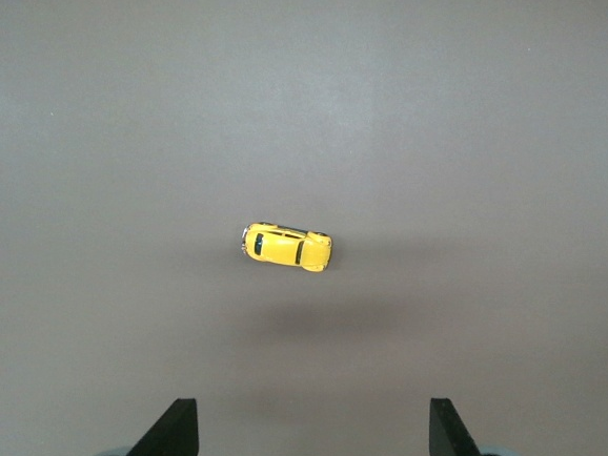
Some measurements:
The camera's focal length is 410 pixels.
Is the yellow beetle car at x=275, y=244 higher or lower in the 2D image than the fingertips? higher
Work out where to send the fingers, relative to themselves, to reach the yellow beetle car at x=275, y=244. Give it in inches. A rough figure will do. 3 left, 2 up and 13 forward
